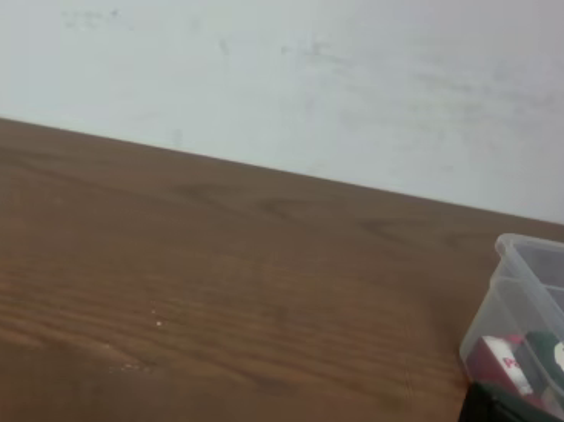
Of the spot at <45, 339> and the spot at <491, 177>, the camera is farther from the spot at <491, 177>.
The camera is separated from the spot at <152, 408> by 11.0 inches.
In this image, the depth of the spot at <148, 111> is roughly 23.1 inches.
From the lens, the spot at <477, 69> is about 23.3 inches away.
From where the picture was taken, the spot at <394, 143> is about 24.7 inches away.
